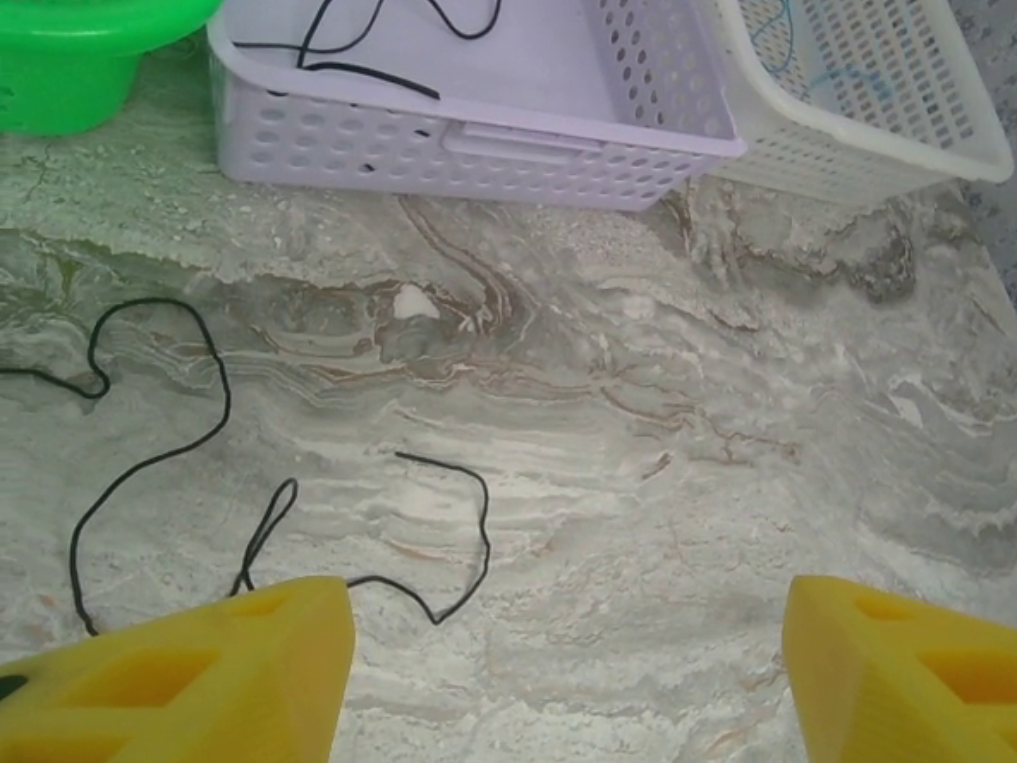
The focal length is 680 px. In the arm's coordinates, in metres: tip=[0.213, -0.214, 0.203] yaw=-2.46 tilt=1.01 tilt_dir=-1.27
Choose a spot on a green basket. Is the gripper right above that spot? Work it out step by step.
Green basket: pixel (81, 7)
Going straight down, the gripper lands at: (303, 660)
Error right in the picture ~ -0.105 m
Error up in the picture ~ 0.161 m
Picture right, in the arm's axes = (cos(yaw), sin(yaw)) = (cos(-2.46), sin(-2.46)) = (-0.777, -0.630)
Picture up, in the arm's axes = (-sin(yaw), cos(yaw)) = (0.630, -0.777)
Move = error right * picture right + error up * picture up = -0.105 * (-0.777, -0.630) + 0.161 * (0.630, -0.777) = (0.183, -0.059) m
Goal = tip + move = (0.213, -0.214) + (0.183, -0.059) = (0.396, -0.273) m
Distance to move = sqrt(0.183**2 + (-0.059)**2) = 0.192 m
Lined up (within 0.02 m)? 0.192 >= 0.02, so no
